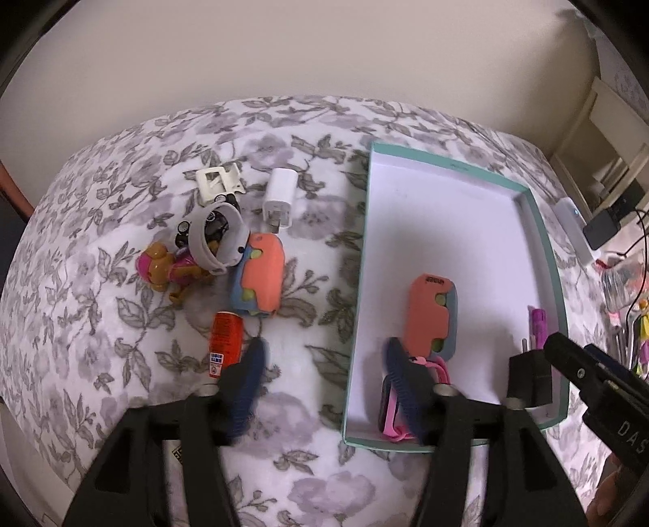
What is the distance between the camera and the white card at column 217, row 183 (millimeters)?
Approximately 234 mm.

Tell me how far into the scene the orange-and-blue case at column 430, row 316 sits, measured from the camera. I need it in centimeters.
Around 17.8 cm.

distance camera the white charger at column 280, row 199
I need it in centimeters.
It's about 20.4 cm away.

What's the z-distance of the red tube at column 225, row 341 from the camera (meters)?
About 0.174 m from the camera.

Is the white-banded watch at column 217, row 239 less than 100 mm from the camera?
No

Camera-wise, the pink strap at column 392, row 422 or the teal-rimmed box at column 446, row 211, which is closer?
Closer: the pink strap

